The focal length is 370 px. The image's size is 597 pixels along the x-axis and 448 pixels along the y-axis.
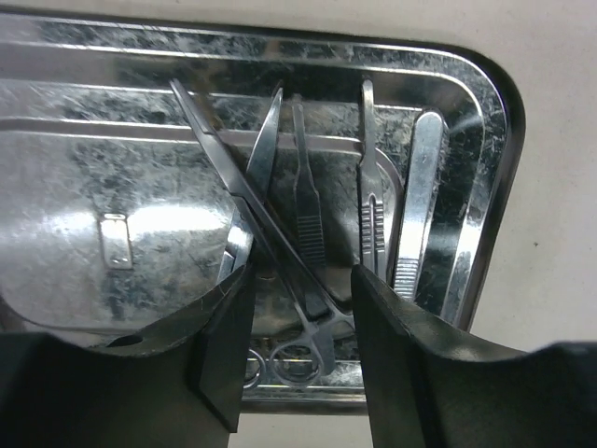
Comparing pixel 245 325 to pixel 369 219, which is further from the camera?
pixel 369 219

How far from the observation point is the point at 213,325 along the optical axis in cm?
8.5

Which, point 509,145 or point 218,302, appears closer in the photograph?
point 218,302

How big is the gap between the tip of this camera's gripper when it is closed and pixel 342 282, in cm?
2.1

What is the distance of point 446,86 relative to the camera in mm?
129

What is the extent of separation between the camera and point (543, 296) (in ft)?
0.553

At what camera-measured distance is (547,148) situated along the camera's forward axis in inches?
5.60

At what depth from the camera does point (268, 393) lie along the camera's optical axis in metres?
0.181

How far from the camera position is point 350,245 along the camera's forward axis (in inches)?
6.02

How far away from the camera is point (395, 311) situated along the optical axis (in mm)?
94

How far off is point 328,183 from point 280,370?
3.71 inches

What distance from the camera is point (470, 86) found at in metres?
0.129

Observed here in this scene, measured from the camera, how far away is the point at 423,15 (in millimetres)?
122

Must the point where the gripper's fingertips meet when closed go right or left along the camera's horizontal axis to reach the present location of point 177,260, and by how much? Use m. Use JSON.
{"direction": "left", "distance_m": 0.052}

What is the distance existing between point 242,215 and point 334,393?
0.103 meters

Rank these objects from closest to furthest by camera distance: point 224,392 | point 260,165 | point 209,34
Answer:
point 224,392 < point 209,34 < point 260,165

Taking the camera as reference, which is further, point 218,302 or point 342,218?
point 342,218

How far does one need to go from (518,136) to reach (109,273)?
17.1 centimetres

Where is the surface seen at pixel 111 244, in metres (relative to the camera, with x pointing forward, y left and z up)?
(0.148, 0.079, -0.006)

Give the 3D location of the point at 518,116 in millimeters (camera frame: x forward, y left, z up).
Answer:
(132, -77, 41)

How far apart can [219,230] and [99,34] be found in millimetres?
77

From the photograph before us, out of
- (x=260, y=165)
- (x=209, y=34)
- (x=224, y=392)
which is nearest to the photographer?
(x=224, y=392)

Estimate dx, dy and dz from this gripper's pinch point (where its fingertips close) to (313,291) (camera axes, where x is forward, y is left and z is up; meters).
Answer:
(0.011, -0.005, -0.009)

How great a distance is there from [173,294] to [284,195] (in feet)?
0.214

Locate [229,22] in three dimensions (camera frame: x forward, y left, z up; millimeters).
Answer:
(121, 25, 69)

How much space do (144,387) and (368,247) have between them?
0.114 metres

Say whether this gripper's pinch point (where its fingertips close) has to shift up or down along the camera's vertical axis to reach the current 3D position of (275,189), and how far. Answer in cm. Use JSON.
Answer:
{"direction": "up", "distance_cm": 3.4}
